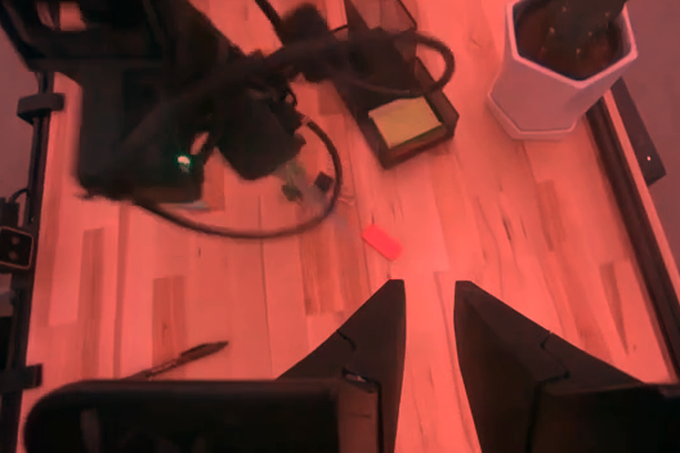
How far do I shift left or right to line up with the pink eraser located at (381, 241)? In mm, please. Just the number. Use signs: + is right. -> -20
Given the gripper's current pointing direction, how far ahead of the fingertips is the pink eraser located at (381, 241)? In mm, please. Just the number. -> 372
